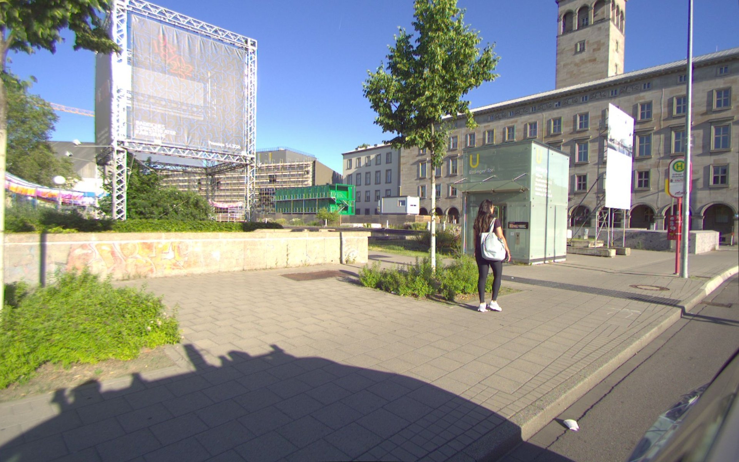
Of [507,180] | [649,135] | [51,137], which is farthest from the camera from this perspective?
[51,137]

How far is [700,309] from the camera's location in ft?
23.9

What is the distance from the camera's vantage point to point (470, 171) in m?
15.0

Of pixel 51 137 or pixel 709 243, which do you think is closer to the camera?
pixel 709 243

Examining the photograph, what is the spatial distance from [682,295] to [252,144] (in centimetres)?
1538

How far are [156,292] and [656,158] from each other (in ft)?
187

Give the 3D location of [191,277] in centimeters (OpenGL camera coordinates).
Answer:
(-371, -104, -819)

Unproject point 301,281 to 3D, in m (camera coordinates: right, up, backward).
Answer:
(-1.33, -1.12, -8.14)

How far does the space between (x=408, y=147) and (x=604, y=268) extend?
8.29 meters

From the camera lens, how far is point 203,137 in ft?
49.7

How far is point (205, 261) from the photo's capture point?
8848mm

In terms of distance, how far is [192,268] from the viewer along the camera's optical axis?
864cm

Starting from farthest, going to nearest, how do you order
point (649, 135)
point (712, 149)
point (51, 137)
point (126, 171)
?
point (51, 137)
point (649, 135)
point (712, 149)
point (126, 171)

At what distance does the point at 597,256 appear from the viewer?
16.4 m

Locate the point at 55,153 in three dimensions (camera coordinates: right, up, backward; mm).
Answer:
(-54781, 12449, -67718)

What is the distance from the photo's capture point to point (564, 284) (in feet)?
28.6

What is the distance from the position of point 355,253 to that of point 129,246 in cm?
608

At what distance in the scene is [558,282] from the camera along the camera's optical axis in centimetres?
900

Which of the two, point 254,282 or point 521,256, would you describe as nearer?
point 254,282

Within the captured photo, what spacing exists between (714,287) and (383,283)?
842 cm

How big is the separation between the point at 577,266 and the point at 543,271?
7.46 ft

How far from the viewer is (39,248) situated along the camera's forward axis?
6874 millimetres

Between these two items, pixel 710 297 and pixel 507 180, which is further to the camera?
pixel 507 180
